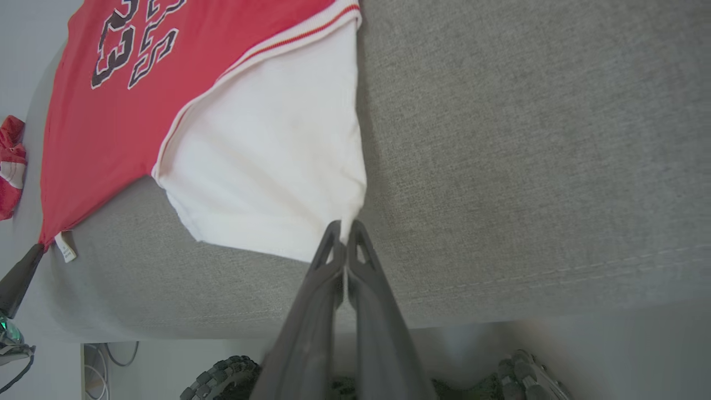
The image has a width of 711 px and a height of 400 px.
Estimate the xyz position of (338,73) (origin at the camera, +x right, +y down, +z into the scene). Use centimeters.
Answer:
(-0.8, -6.4, 13.8)

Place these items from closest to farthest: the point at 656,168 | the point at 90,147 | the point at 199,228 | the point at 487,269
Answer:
the point at 656,168
the point at 487,269
the point at 199,228
the point at 90,147

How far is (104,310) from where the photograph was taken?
0.862 ft

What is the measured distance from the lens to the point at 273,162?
0.512 feet

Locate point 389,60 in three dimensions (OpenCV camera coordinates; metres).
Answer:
(0.017, -0.067, 0.131)

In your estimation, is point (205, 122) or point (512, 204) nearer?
point (512, 204)

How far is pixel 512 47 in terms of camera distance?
0.363ft

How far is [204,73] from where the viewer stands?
0.560ft

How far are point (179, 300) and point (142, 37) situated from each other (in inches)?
8.92

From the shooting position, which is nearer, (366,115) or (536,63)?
(536,63)

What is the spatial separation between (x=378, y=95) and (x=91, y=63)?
33.4 cm

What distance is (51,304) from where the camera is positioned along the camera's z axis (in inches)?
12.53

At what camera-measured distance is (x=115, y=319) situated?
0.260 metres

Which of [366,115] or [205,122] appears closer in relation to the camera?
[366,115]

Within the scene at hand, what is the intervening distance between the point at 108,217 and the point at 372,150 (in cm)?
25.6

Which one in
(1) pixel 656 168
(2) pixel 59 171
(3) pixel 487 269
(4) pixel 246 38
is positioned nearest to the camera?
(1) pixel 656 168

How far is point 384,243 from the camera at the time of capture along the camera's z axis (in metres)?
0.151

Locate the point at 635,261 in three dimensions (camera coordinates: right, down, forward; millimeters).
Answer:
(117, 26, 108)

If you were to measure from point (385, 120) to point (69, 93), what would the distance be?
38.1 cm

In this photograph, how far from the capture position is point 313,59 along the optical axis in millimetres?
142

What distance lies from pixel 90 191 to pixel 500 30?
0.344 m

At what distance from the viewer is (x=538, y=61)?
0.352ft
